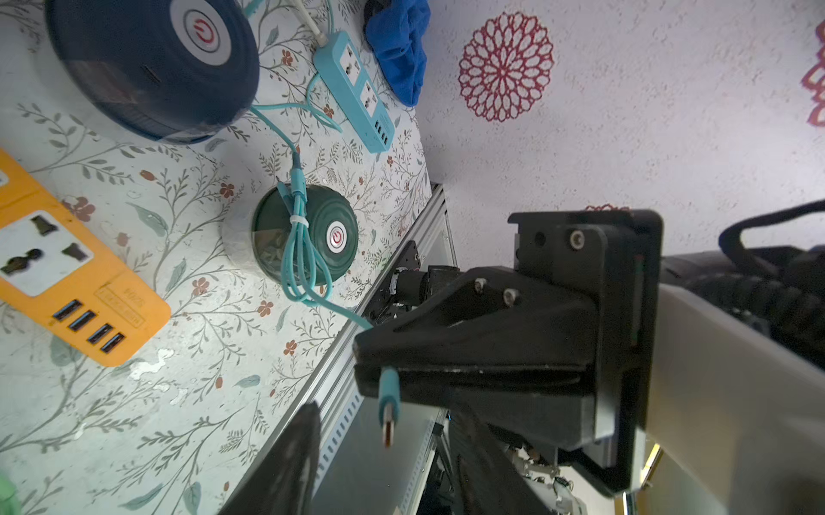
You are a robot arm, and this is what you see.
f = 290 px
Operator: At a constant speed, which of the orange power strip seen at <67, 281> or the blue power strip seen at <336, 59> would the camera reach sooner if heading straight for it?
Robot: the orange power strip
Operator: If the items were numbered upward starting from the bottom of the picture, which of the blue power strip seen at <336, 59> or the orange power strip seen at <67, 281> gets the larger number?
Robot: the blue power strip
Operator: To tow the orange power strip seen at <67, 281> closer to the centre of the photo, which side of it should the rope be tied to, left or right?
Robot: right
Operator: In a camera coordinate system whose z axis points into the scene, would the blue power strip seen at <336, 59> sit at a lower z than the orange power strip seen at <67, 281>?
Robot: no
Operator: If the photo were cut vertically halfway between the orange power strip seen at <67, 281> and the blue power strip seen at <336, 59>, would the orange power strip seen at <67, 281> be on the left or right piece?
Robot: left
